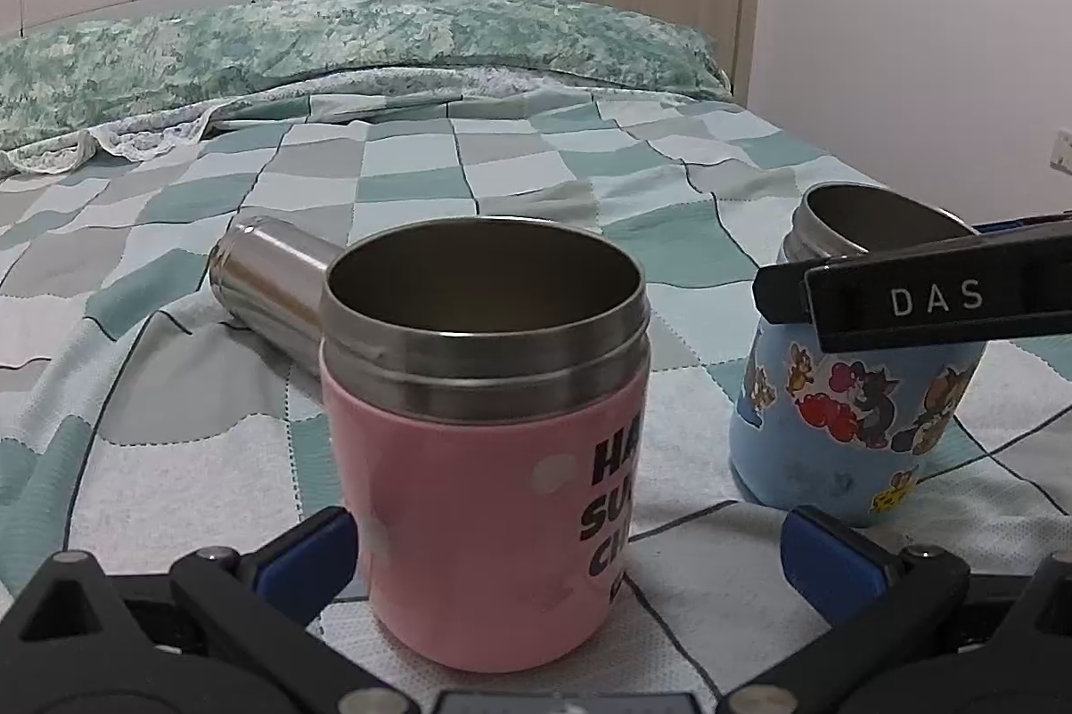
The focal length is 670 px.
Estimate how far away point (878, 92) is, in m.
1.68
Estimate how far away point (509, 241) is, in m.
0.18
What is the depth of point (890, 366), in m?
0.18
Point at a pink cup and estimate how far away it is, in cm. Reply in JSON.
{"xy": [482, 346], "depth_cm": 12.3}
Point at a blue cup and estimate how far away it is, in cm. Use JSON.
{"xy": [838, 435], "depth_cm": 19.9}
